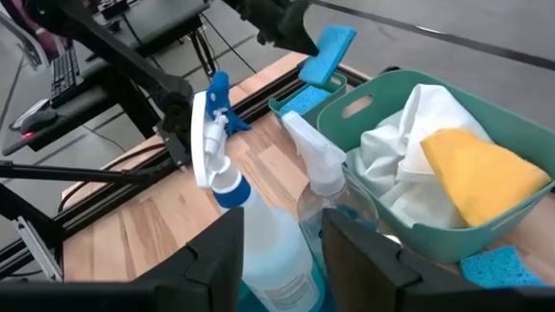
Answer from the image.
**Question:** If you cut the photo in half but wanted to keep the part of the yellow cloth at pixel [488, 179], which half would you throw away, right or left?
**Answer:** left

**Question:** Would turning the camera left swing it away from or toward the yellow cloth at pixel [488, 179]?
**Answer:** away from

